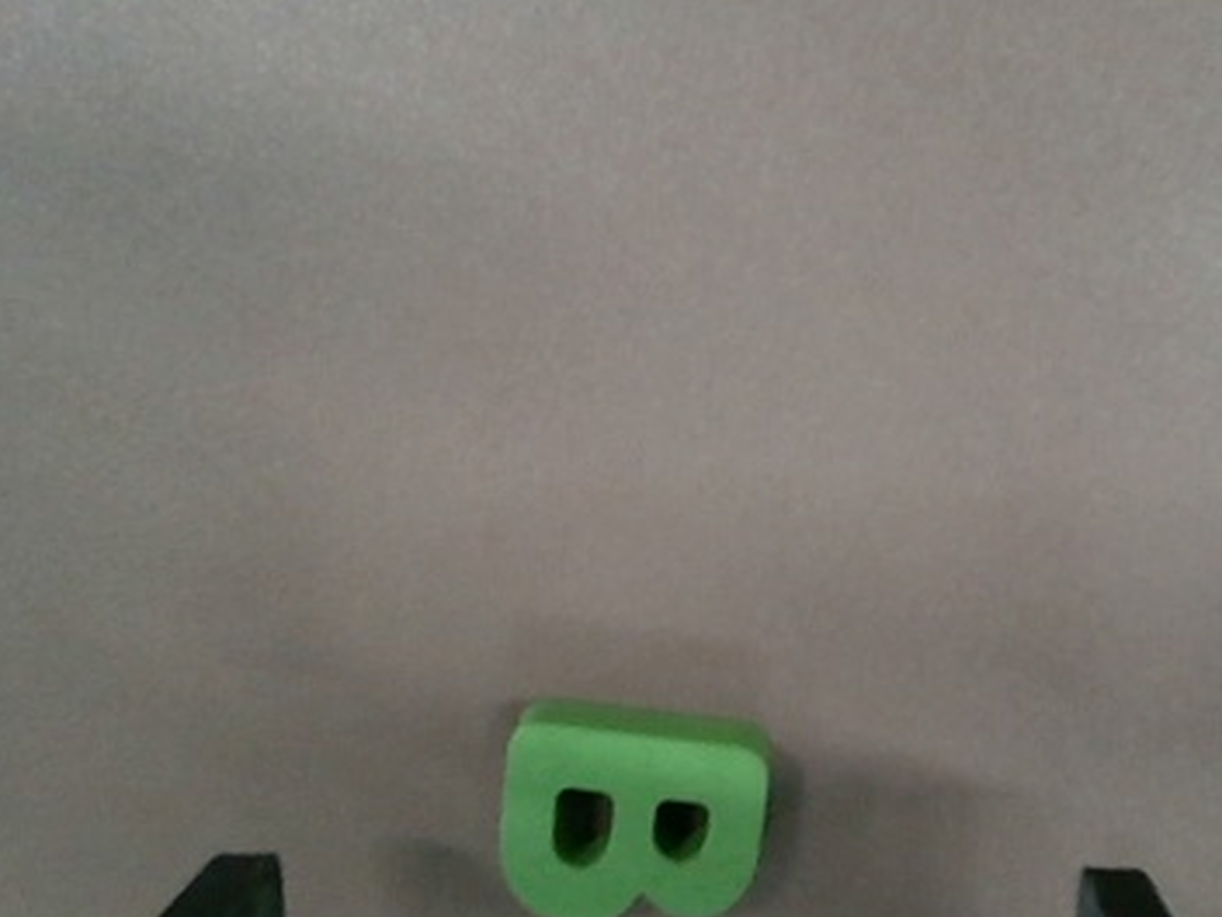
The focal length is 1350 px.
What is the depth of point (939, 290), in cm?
15.6
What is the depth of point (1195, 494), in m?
0.158
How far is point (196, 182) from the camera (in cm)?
15.6
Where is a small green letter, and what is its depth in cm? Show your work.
Location: (630, 804)
Opposite edges: (505, 805), (760, 836)
Apparent size = √((760 − 505)² + (836 − 805)²) = 257 px
True size ≈ 2.9 cm
Depth = focal length × true size / apparent size = 1350 × 2.9 / 257 = 15.2 cm
